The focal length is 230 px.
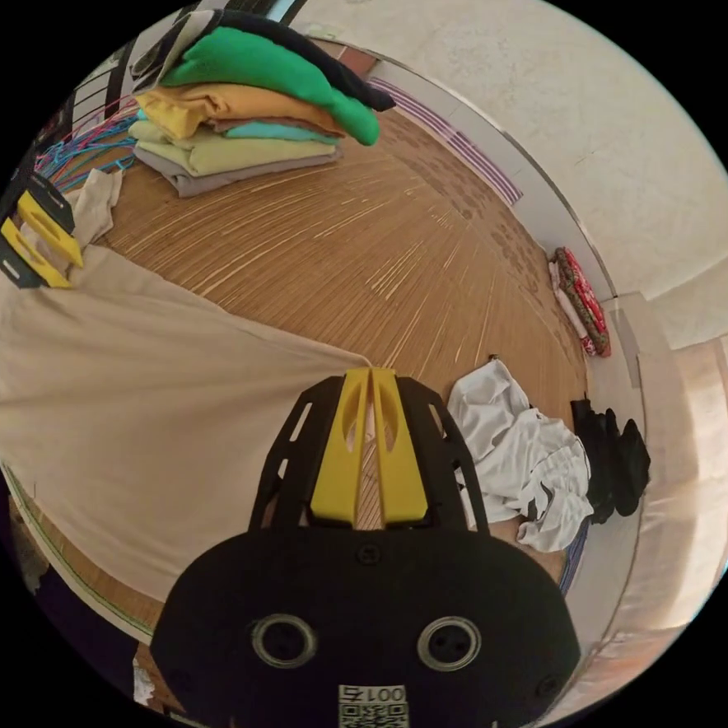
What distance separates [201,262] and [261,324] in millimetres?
96

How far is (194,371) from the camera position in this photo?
159mm

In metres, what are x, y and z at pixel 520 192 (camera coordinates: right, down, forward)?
(0.914, -1.014, 0.945)

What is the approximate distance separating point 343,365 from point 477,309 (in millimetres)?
312

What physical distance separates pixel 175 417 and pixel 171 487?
5.4 centimetres

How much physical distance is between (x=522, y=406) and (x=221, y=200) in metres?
0.55

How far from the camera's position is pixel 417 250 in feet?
1.20

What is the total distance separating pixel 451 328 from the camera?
0.34 m

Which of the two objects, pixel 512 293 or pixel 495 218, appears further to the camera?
pixel 495 218

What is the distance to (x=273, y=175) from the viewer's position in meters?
0.27

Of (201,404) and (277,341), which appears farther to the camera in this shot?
(277,341)

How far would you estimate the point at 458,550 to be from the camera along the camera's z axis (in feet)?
0.14

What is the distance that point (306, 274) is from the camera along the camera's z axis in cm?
24.4

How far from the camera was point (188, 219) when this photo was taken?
0.19 metres

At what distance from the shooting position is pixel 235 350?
182 millimetres

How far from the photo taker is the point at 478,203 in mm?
718

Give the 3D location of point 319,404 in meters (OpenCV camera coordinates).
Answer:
(-0.018, 0.016, 0.091)

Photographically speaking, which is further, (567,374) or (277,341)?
(567,374)

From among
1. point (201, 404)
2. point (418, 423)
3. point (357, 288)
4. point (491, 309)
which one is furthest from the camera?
point (491, 309)

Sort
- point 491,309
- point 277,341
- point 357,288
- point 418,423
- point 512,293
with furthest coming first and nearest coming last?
point 512,293 > point 491,309 > point 357,288 > point 277,341 > point 418,423

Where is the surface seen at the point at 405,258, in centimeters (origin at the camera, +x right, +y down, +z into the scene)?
(6.6, -16.8, 34.4)

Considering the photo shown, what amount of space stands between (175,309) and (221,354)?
0.06 meters

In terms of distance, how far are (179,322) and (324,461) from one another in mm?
185
